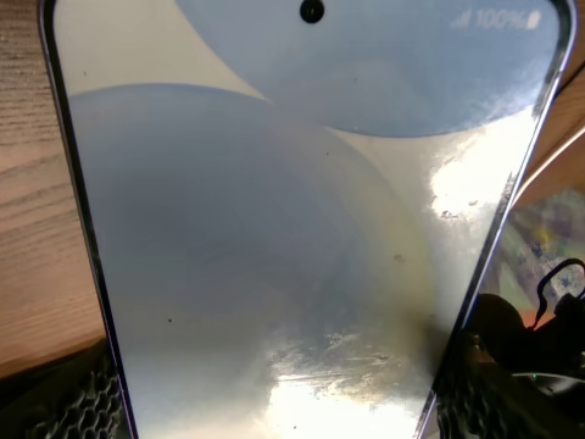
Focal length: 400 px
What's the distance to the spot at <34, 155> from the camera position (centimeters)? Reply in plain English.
Looking through the camera, the spot at <34, 155> is about 16.4 cm away.
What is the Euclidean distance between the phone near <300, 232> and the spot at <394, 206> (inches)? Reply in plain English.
The straight-line distance between the phone near <300, 232> and the spot at <394, 206> is 0.7 in.
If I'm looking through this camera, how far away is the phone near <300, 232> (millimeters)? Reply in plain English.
In this image, the depth of the phone near <300, 232> is roughly 74 mm.
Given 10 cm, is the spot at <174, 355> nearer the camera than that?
Yes.
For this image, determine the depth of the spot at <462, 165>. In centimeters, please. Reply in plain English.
From the lens, the spot at <462, 165> is about 6.9 cm away.
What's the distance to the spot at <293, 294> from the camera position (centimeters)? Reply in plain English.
In camera coordinates, the spot at <293, 294> has a depth of 8.0 cm.
